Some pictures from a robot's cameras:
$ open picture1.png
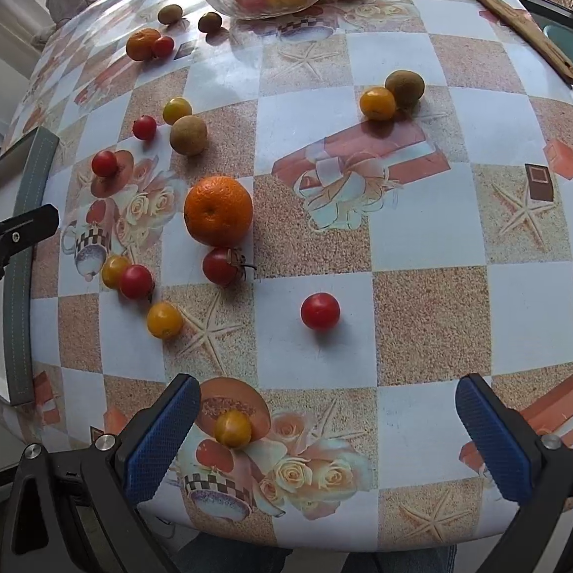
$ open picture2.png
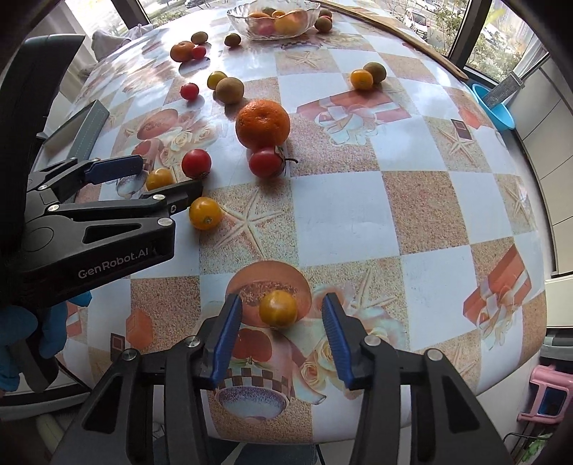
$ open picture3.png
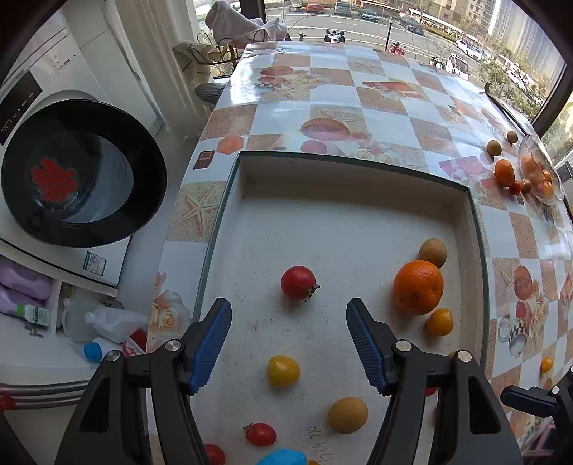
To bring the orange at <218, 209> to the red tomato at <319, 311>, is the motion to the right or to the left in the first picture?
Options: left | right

right

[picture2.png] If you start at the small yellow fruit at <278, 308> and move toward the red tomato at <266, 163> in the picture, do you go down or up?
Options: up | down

up

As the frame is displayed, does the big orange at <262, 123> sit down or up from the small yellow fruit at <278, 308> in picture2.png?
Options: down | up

up

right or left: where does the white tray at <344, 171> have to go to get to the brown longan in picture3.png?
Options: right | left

right

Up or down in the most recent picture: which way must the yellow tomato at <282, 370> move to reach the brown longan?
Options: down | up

up

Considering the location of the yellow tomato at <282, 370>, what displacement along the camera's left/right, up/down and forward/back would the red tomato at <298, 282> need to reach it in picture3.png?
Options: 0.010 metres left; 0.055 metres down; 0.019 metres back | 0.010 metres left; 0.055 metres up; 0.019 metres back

0.010 metres left; 0.055 metres down; 0.019 metres back

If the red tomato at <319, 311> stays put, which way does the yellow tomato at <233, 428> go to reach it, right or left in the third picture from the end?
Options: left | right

right

